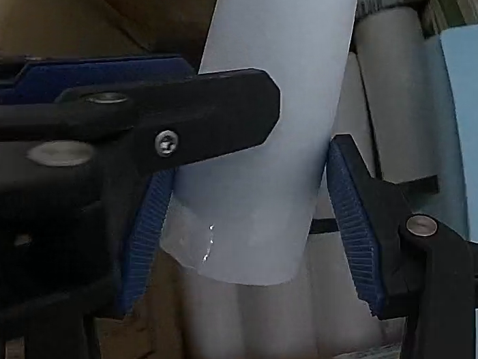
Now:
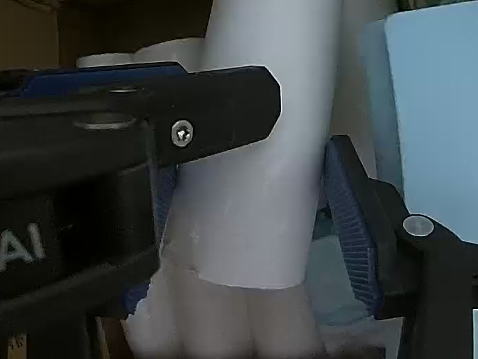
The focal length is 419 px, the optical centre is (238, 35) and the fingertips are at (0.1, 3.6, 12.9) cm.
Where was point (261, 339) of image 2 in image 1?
[323, 327]
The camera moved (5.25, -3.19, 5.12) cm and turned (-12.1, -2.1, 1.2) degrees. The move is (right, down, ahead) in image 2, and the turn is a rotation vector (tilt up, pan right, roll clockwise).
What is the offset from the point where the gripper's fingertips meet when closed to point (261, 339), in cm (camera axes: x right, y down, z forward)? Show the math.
Match in image 1: (323, 327)
Lens distortion: large, but it has little effect on this depth
With the camera's turn undone = (323, 327) rotated by (12.1, 2.1, -1.2) degrees = (333, 211)
Disparity in y = 211 − 339 = -128 px
Pixels from centre = 211 − 35 = 176 px
Depth = (focal length × move down − pixels from centre × move ahead) ÷ disparity = (419 × (-3.19) − 176 × 5.12) ÷ (-128) = (-1336.61 − 901.12) ÷ (-128) = -2237.73 ÷ (-128) = 17.5 cm
Right of the camera ≈ 1.2 cm
Down from the camera ≈ 15.7 cm
Offset = (right, down, depth) − fingertips = (1.2, 15.7, 17.5) − (0.1, 3.6, 12.9) = (1.1, 12.1, 4.6) cm
Between the fingers? no
